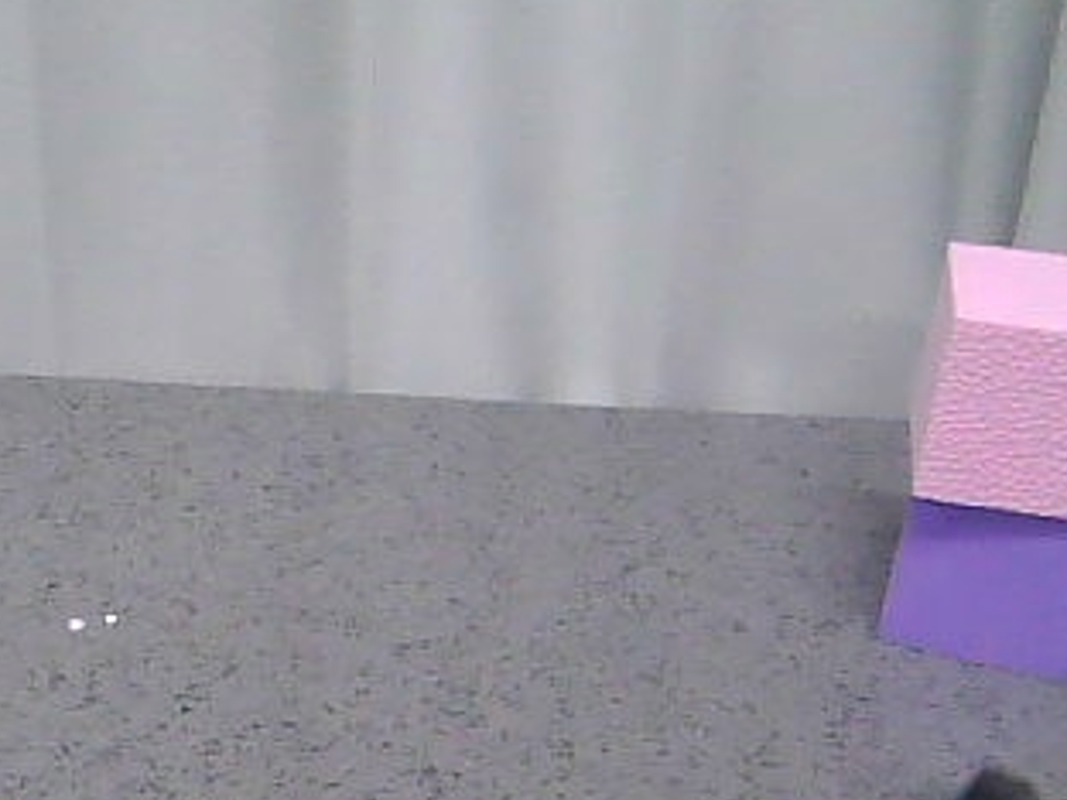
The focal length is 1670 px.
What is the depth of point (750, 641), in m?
0.557
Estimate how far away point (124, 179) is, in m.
0.662
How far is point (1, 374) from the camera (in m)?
0.710
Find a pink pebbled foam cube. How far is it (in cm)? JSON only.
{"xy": [1051, 347], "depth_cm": 48.3}
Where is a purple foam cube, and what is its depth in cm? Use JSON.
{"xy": [990, 586], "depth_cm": 53.2}
